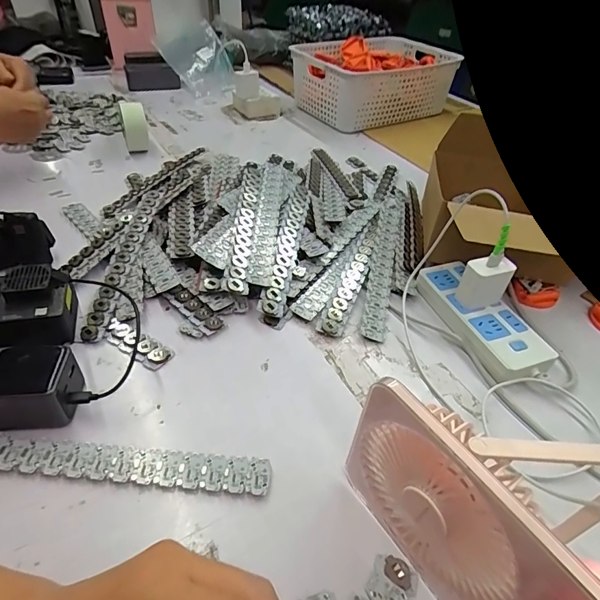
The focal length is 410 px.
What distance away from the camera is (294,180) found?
2.074 feet

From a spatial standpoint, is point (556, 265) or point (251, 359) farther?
point (556, 265)

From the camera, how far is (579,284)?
1.782 ft

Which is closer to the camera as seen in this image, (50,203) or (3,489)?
(3,489)

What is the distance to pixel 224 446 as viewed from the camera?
13.83 inches

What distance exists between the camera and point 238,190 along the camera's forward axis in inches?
22.70

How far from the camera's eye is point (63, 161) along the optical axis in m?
0.727

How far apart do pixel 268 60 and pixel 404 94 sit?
18.93 inches

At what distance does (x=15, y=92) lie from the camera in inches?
25.04

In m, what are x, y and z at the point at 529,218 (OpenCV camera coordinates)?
(0.285, -0.101, 0.510)

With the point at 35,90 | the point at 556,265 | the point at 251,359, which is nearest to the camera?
the point at 251,359

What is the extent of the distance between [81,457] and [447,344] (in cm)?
37.1

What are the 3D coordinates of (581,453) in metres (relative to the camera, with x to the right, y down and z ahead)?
(0.152, 0.083, 0.222)

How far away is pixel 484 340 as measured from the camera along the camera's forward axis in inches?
17.27

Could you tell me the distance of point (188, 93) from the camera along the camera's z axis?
102.3 centimetres

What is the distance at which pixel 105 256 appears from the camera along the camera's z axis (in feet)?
1.663

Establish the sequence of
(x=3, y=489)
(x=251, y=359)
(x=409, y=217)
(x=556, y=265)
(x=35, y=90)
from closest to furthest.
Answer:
1. (x=3, y=489)
2. (x=251, y=359)
3. (x=556, y=265)
4. (x=409, y=217)
5. (x=35, y=90)

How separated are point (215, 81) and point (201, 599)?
1.105m

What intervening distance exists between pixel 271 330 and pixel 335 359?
78 millimetres

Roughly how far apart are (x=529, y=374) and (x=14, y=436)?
1.563 ft

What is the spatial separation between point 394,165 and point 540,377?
1.589 feet

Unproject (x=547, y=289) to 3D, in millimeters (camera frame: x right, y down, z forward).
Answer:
(316, -14, 526)

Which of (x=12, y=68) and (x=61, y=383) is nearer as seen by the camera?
(x=61, y=383)
